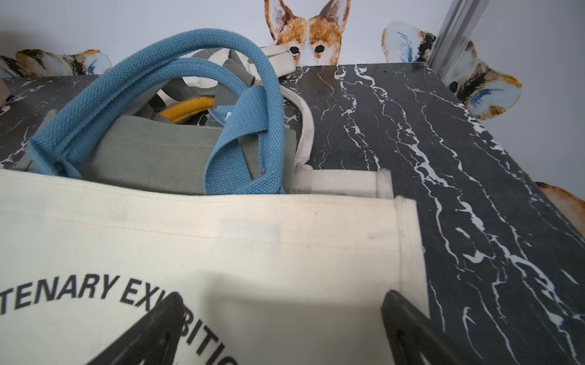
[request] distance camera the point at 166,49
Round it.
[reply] About 15 centimeters
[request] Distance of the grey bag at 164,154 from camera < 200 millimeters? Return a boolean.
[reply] True
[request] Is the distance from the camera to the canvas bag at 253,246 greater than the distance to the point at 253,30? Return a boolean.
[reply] False
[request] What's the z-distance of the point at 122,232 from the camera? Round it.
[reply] About 12 centimeters
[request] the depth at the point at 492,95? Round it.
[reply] About 31 centimeters
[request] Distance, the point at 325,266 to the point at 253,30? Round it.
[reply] About 41 centimeters
